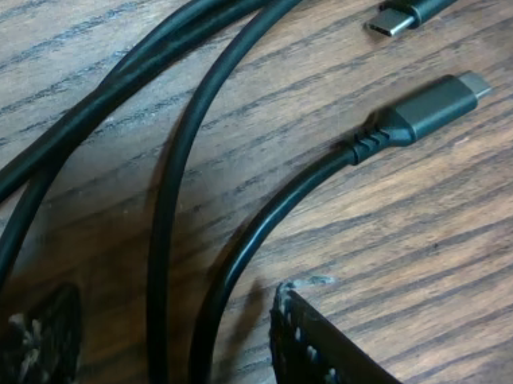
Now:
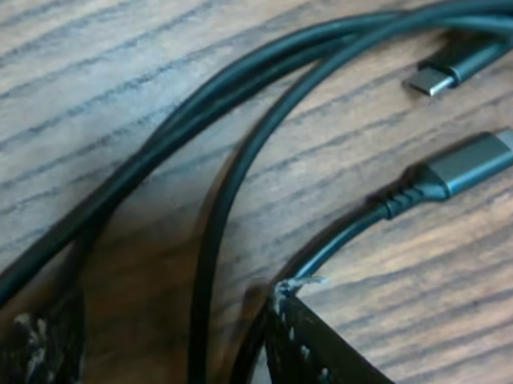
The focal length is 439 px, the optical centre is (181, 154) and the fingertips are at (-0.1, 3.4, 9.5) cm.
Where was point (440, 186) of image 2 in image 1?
[406, 130]
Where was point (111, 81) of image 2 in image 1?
[58, 25]
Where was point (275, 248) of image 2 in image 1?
[236, 196]
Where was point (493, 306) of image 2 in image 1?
[453, 248]
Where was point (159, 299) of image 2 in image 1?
[116, 250]
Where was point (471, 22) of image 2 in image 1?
out of view
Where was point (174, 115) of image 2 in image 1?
[127, 59]
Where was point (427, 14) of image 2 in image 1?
out of view
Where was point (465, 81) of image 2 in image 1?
[426, 22]
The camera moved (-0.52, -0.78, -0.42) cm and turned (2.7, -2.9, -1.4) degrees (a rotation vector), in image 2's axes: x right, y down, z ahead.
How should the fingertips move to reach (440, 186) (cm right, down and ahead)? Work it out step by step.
Match in image 1: (406, 130)
Lens distortion: small
Without the rotation = (406, 130) rotated by (-2.7, 2.9, 1.4) degrees = (435, 156)
Parallax in y = 156 - 186 = -30 px
Pixels from centre = 156 - 154 = 2 px
Depth = (focal length · move down - pixels from centre · move ahead) / parallax = (439 · (-0.78) - 2 · (-0.42)) / (-30) = (-342.42 - (-0.84)) / (-30) = -341.58 / (-30) = 11.4 cm
Right of the camera = (x - centre x) · depth / focal length = (440 - 181) · 11.4 / 439 = 6.7 cm
Down from the camera = (y - centre y) · depth / focal length = (186 - 154) · 11.4 / 439 = 0.8 cm
From the fingertips = (right, down, depth) - fingertips = (6.7, 0.8, 11.4) - (-0.1, 3.4, 9.5) = (6.8, -2.6, 1.9) cm
Between the fingers? no
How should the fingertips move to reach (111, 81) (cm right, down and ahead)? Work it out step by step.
Match in image 1: (58, 25)
Lens distortion: small
Without the rotation = (58, 25) rotated by (-2.7, 2.9, 1.4) degrees = (86, 46)
Parallax in y = 46 - 81 = -35 px
Pixels from centre = 46 - 154 = -108 px
Depth = (focal length · move down - pixels from centre · move ahead) / parallax = (439 · (-0.78) - (-108) · (-0.42)) / (-35) = (-342.42 - 45.36) / (-35) = -387.78 / (-35) = 11.1 cm
Right of the camera = (x - centre x) · depth / focal length = (111 - 181) · 11.1 / 439 = -1.8 cm
Down from the camera = (y - centre y) · depth / focal length = (81 - 154) · 11.1 / 439 = -1.8 cm
From the fingertips = (right, down, depth) - fingertips = (-1.8, -1.8, 11.1) - (-0.1, 3.4, 9.5) = (-1.7, -5.2, 1.6) cm
Between the fingers? no
